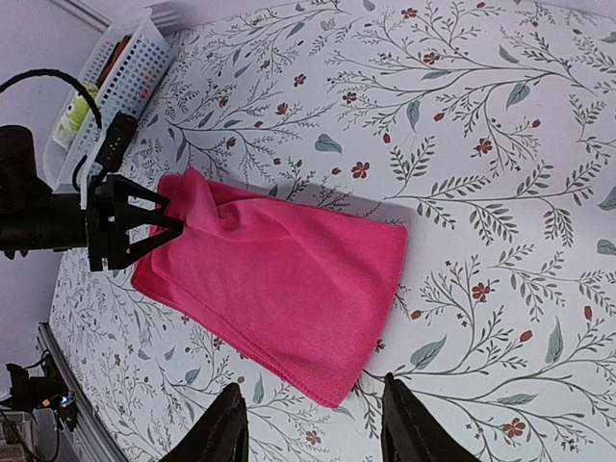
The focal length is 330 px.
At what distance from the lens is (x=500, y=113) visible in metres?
0.23

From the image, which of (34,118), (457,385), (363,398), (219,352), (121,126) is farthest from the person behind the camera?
(34,118)

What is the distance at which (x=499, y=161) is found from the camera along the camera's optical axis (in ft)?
0.73

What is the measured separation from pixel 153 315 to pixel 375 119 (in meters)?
0.34

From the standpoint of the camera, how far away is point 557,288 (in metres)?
0.18

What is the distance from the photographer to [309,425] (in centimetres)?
24.7

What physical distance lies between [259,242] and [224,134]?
0.16 meters

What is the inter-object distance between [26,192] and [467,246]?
0.37 m

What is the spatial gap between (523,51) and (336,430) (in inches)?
14.55

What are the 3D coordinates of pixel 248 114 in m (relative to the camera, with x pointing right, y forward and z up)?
(-0.072, 0.368, 0.136)

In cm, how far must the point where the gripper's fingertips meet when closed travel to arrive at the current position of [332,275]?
15.8

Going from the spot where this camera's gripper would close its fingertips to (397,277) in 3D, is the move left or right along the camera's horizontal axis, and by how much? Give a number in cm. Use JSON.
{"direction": "right", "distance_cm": 6.2}

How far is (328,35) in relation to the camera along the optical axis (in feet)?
1.11

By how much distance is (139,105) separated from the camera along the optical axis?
496mm

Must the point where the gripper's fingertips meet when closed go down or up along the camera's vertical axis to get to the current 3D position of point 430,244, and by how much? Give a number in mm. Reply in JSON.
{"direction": "up", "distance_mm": 40}

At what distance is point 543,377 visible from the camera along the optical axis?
0.17 m

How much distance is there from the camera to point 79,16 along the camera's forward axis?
0.49 metres

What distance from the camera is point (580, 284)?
17.3cm

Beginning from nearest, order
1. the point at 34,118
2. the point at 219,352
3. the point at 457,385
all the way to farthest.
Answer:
the point at 457,385 < the point at 219,352 < the point at 34,118

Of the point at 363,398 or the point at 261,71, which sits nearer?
the point at 363,398

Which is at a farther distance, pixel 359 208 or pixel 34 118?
pixel 34 118

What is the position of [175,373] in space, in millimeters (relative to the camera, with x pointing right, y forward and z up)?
(-156, 336, -169)

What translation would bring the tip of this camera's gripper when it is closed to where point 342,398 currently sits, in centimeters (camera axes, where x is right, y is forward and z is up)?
(2.4, 13.7, -7.9)

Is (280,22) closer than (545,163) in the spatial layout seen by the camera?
No

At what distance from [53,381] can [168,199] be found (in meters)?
0.52

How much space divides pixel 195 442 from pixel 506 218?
235 millimetres

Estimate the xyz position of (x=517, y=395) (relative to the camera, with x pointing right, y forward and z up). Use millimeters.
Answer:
(146, 178, -116)
